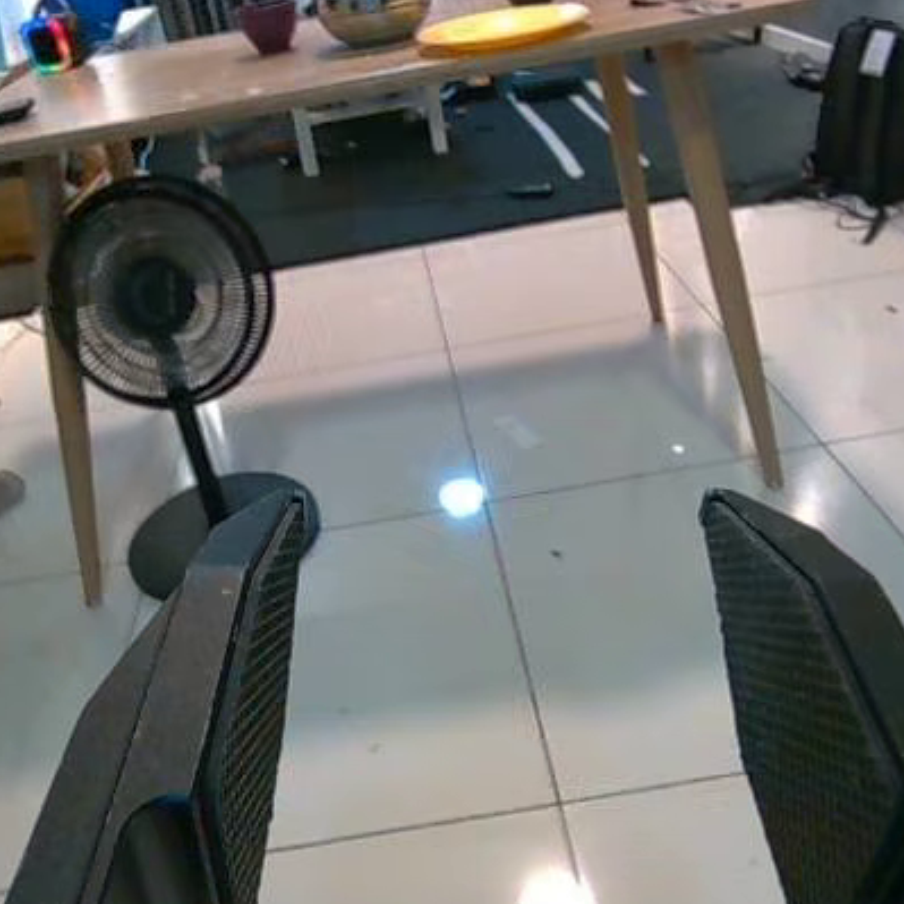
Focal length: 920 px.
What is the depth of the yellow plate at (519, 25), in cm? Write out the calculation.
Actual size ≈ 20.1 cm
Edge pixels: (417, 43), (590, 14)
Apparent size = √((590 - 417)² + (43 - 14)²) = 175 px
Depth = focal length · actual size / apparent size = 920 · 20.1 / 175 = 105.7 cm
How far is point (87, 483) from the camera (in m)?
1.34
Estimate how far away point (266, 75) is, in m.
1.15
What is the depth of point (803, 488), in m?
1.37
